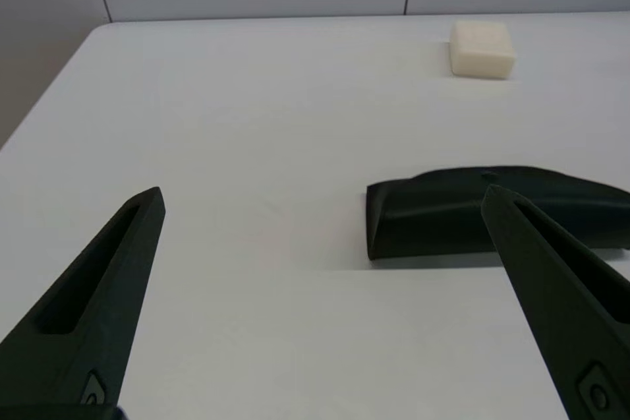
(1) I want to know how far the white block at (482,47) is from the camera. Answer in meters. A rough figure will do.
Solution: 0.44
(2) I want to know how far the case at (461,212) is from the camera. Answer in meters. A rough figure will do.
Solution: 0.27
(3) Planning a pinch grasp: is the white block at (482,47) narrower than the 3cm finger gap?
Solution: No.
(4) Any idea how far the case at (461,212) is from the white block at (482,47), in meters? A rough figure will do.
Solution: 0.26
